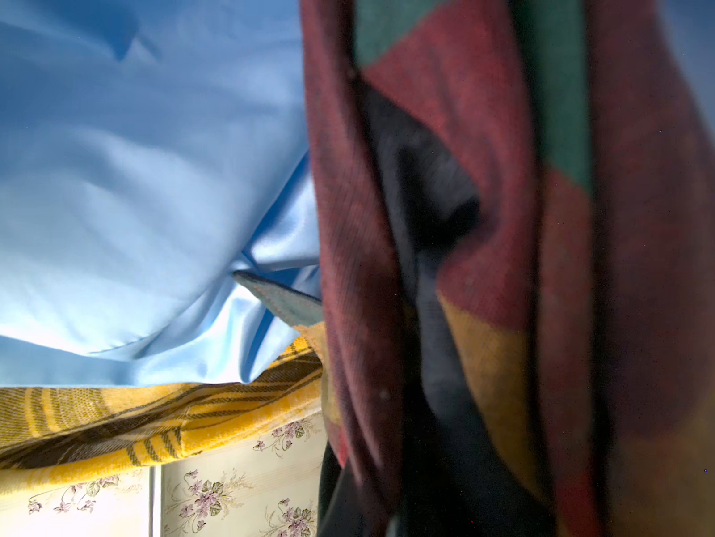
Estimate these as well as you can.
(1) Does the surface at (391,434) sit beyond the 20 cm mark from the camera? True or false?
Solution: False.
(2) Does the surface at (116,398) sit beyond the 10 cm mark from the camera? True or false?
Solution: True.
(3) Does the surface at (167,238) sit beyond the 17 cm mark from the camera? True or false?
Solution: False.
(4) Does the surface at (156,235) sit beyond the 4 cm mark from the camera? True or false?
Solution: True.
